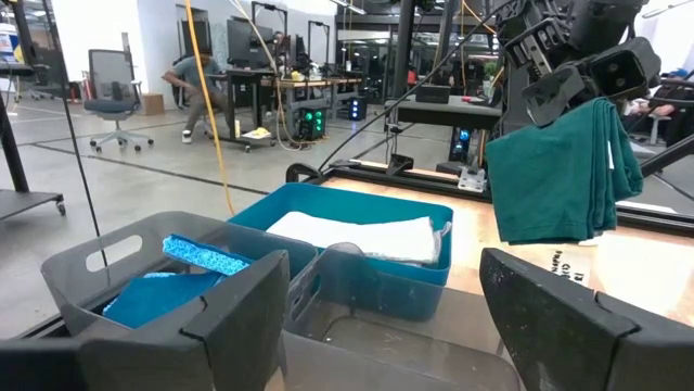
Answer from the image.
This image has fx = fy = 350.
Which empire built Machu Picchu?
The Inca Empire

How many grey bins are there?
There are two grey bins.

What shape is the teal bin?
Rectangular with rounded corners

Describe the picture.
A robot arm holds a dark green cloth above a table, near grey and teal bins with cloths in them, in a large workshop.

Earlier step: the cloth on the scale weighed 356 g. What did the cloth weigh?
The cloth weighed 356 g.

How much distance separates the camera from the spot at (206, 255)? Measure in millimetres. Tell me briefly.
I'd say 289 millimeters.

